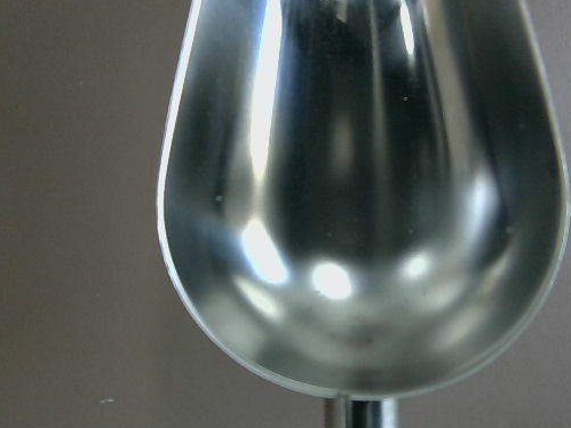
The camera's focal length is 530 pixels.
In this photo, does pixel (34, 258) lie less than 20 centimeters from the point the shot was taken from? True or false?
false

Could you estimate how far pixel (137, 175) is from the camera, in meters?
Maybe 0.241 meters.

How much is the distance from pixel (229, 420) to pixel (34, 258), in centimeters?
I get 11.6 centimeters.

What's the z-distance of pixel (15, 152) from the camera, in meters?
0.235 meters or so.

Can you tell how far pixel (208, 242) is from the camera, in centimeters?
13.0 centimeters.

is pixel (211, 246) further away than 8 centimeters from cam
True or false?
true

